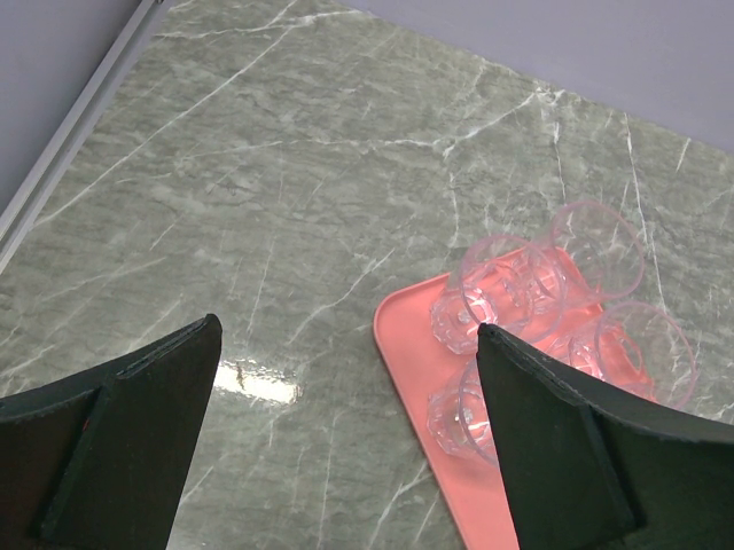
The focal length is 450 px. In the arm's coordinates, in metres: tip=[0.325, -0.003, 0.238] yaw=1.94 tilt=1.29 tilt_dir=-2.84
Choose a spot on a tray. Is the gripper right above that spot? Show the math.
Tray: pixel (404, 329)
Spot straight below the gripper: (292, 410)
Offset right in the image ≈ 0.091 m
Offset up in the image ≈ 0.071 m
Image right, in the arm's axes = (cos(yaw), sin(yaw)) = (cos(1.94), sin(1.94)) = (-0.361, 0.933)
Image up, in the arm's axes = (-sin(yaw), cos(yaw)) = (-0.933, -0.361)
Move = offset right · image right + offset up · image up = 0.091 · (-0.361, 0.933) + 0.071 · (-0.933, -0.361) = (-0.099, 0.059) m
New position = tip + move = (0.325, -0.003) + (-0.099, 0.059) = (0.226, 0.056) m
Length of the move = √((-0.099)² + 0.059²) = 0.115 m
Lined up (within 0.02 m)? 0.115 ≥ 0.02, so no
